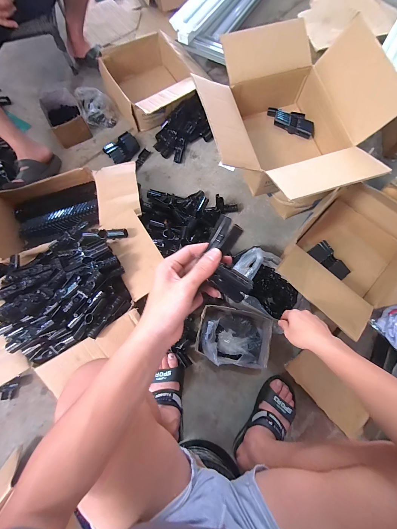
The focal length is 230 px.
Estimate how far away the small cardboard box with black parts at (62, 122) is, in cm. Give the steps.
Opposite edges: (52, 90), (78, 144)
Actual span ~ 25.9 cm
Span in pixels = sqrt((78 - 52)**2 + (144 - 90)**2) = 60 px
Distance from the camera = focal length * actual span / span in pixels = 230 * 25.9 / 60 = 99.3 cm
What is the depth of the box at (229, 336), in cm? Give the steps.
Opposite edges: (197, 332), (270, 343)
Actual span ~ 22.4 cm
Span in pixels = sqrt((270 - 197)**2 + (343 - 332)**2) = 74 px
Distance from the camera = focal length * actual span / span in pixels = 230 * 22.4 / 74 = 69.6 cm
